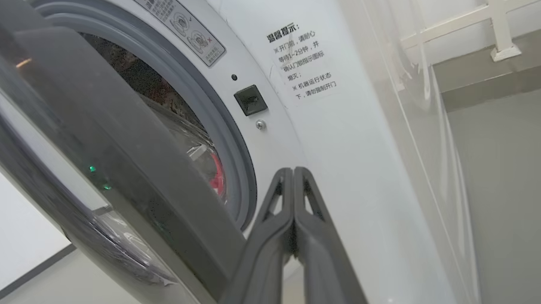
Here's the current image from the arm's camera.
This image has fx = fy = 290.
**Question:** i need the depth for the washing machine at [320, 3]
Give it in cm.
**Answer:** 15.0

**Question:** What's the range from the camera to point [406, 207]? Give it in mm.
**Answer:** 208

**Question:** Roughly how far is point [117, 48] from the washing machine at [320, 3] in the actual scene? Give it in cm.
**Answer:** 19.8

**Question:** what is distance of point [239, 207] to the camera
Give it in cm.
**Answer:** 31.3

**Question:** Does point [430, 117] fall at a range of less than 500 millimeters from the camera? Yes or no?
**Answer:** yes

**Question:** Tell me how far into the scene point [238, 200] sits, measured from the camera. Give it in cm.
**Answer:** 30.9

